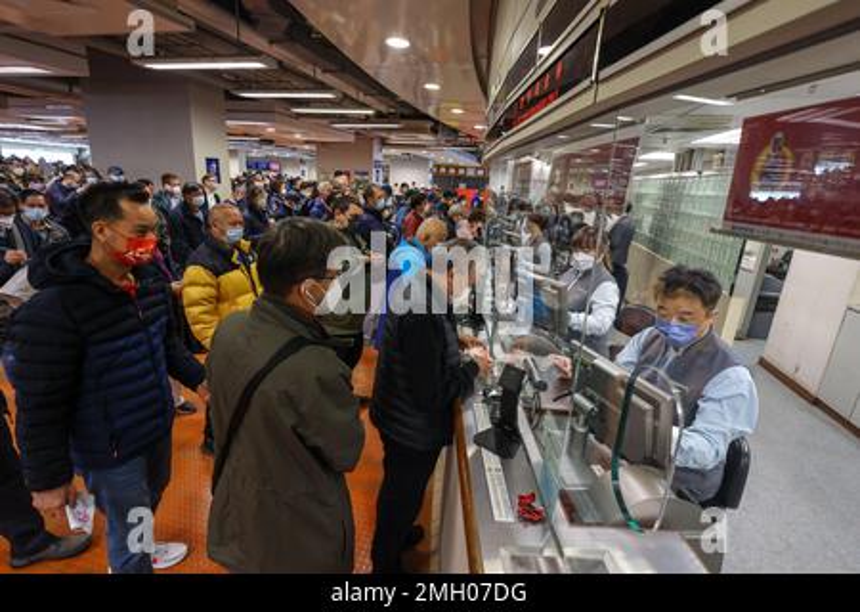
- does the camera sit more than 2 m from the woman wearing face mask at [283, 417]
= No
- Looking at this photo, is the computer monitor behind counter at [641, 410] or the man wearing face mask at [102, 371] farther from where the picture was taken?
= man wearing face mask
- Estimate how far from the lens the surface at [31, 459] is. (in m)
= 1.91
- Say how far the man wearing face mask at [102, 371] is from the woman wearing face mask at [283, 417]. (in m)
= 0.93
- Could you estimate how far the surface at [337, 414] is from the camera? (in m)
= 1.61
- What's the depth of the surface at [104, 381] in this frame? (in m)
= 2.00
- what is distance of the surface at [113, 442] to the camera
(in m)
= 2.05
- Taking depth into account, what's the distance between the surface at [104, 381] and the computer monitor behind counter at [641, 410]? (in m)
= 1.92
